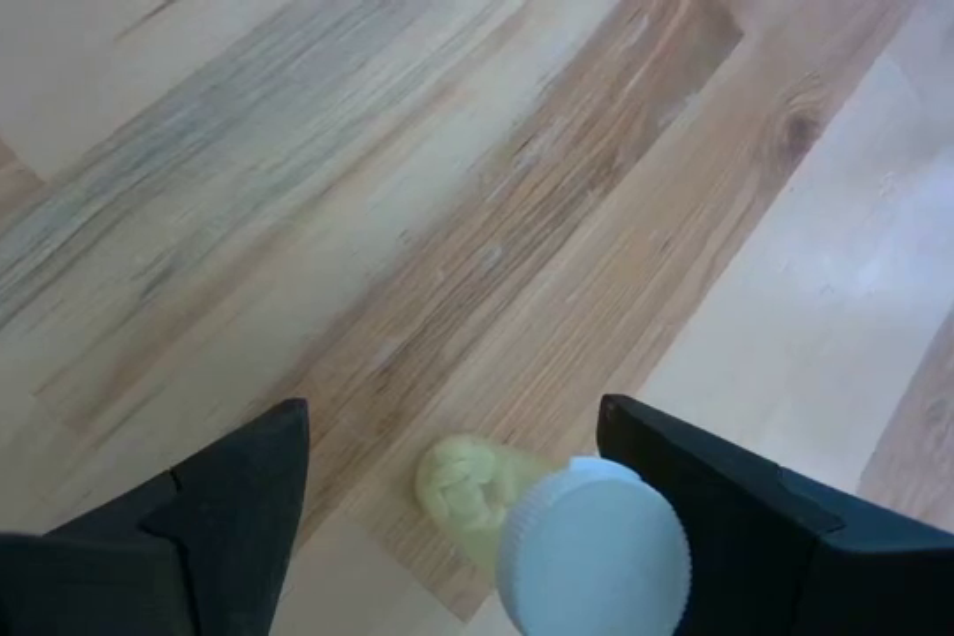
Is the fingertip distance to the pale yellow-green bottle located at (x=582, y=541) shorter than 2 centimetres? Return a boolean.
False
